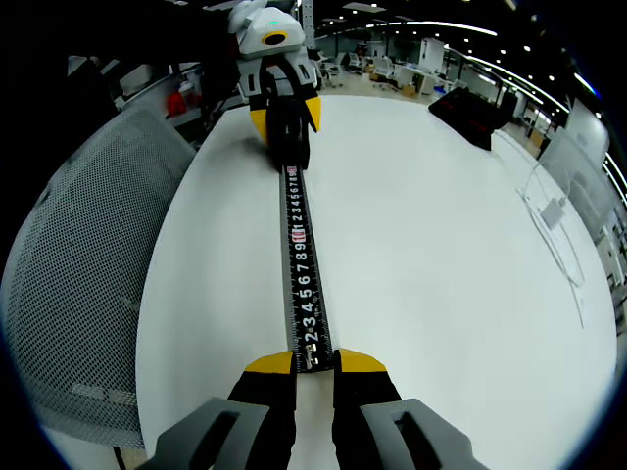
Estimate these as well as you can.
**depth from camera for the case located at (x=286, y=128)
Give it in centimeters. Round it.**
About 21 cm

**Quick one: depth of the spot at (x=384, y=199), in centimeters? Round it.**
About 20 cm

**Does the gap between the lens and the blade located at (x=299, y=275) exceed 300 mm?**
No

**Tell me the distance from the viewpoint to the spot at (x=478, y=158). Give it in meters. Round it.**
About 0.26 m

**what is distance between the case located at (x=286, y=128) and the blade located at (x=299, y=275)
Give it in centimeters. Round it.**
About 17 cm

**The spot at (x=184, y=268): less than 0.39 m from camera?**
Yes

